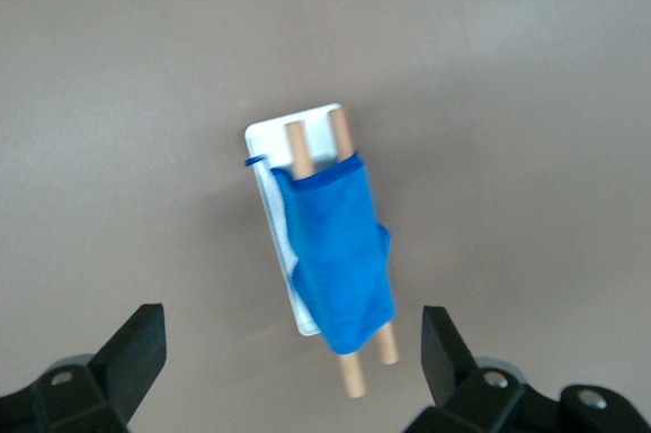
<question>I want to know the distance between the gripper fingertips and the towel at <339, 254>. Tell me briefly.</question>
<answer>Distance from the fingertips to the towel at <339, 254>: 193 millimeters.</answer>
<question>How much space is there between your fingertips and the rods at <295, 147>? Answer in a sentence.</question>
<answer>The rods at <295, 147> lie roughly 194 millimeters from the fingertips.</answer>
